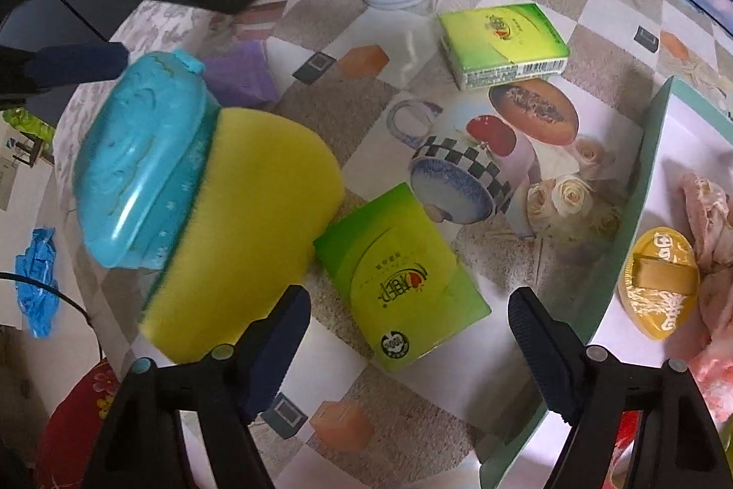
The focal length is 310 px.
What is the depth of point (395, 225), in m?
0.12
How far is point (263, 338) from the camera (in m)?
0.07
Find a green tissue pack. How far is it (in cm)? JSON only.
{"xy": [410, 296], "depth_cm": 11.3}
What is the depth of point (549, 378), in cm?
6.8
